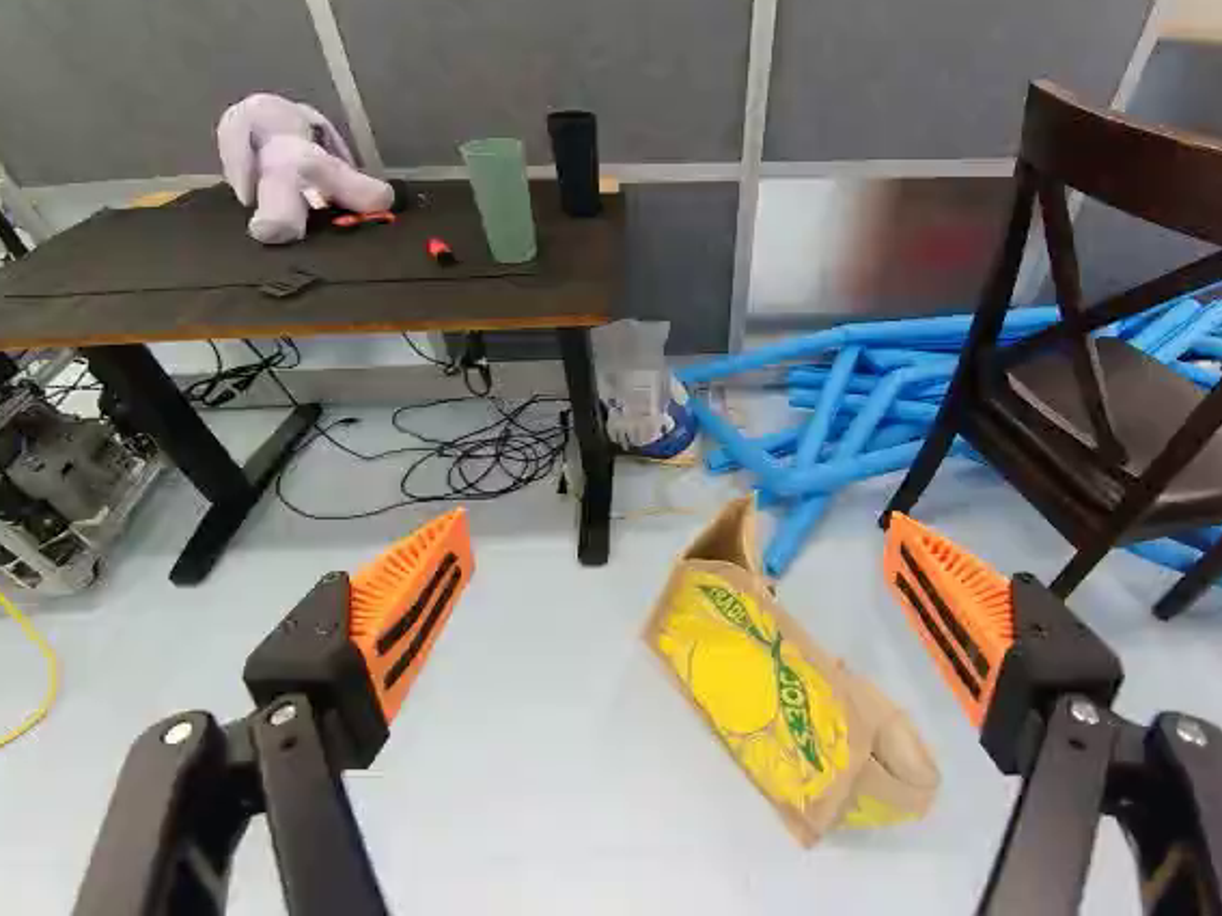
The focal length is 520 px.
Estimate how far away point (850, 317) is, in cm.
151.0
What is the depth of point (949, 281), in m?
1.454
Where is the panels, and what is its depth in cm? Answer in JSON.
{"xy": [552, 9], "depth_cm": 96.3}
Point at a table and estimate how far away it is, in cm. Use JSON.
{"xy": [132, 279], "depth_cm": 76.9}
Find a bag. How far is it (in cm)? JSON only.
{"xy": [766, 688], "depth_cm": 78.8}
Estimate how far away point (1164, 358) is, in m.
1.249
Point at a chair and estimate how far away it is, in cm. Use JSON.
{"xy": [1212, 186], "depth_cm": 46.5}
